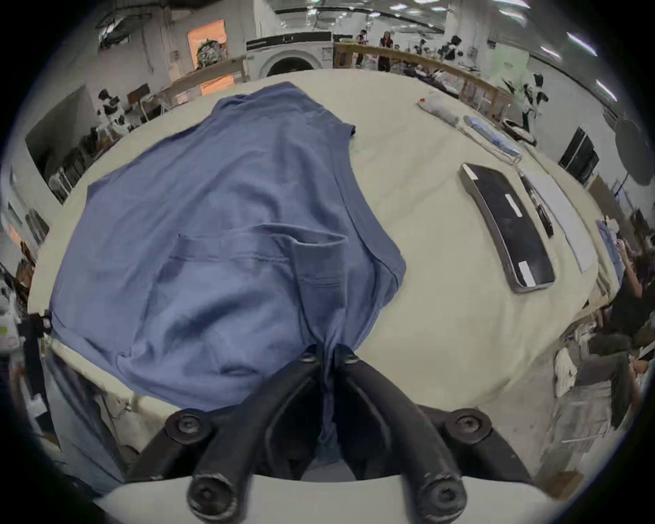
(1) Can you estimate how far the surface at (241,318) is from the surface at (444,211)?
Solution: approximately 0.217 metres
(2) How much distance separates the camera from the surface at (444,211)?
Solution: approximately 0.155 metres
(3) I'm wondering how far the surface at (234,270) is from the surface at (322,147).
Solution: approximately 0.171 metres
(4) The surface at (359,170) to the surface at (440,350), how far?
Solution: approximately 0.175 metres
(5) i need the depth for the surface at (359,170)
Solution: approximately 0.183 metres
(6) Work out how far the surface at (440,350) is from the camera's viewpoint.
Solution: approximately 0.102 metres
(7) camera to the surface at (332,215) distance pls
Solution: approximately 0.168 metres
